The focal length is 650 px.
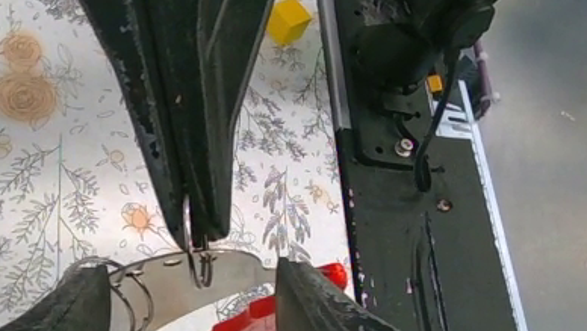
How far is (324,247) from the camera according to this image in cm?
46.3

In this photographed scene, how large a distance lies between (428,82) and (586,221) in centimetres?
17.2

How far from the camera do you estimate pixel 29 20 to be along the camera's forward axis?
0.466m

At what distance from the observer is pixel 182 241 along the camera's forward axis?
138 mm

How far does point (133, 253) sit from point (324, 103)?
0.678 feet

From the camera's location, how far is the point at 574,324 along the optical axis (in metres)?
0.510

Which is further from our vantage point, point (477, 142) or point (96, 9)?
point (477, 142)

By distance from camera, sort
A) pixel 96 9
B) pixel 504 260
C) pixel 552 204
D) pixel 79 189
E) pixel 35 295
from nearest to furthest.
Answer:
pixel 96 9
pixel 35 295
pixel 79 189
pixel 504 260
pixel 552 204

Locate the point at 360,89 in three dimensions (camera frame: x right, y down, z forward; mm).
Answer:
(51, -60, 541)

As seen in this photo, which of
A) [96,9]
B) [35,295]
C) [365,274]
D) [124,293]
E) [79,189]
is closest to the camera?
[96,9]

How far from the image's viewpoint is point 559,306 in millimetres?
513

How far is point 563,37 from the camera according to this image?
0.693 meters

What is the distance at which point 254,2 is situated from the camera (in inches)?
6.72

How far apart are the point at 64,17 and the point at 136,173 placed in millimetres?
142

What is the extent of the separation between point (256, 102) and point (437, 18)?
14.2 cm

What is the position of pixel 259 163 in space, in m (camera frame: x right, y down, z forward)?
(-0.027, -0.001, 0.479)

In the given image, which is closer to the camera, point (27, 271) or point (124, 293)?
point (124, 293)

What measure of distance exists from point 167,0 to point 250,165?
1.156 feet

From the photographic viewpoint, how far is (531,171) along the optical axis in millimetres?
577

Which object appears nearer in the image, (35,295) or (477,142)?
(35,295)

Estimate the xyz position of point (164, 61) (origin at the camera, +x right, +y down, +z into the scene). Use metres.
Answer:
(-0.026, -0.021, 0.127)

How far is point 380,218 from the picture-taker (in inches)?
19.35

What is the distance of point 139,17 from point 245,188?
341 millimetres
